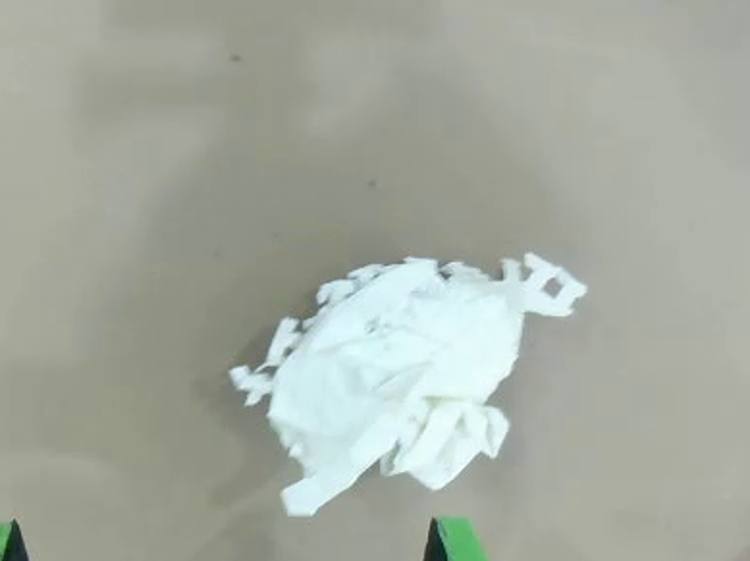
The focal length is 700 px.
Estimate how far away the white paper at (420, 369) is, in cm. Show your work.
Real span ≈ 8.1 cm
Edge pixels: (276, 430), (574, 304)
Apparent span = √((574 - 276)² + (430 - 304)²) = 324 px
Distance from the camera = focal length · real span / apparent span = 700 · 8.1 / 324 = 17.5 cm
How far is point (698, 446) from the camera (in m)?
0.205
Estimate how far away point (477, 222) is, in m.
0.174
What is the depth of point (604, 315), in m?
0.185
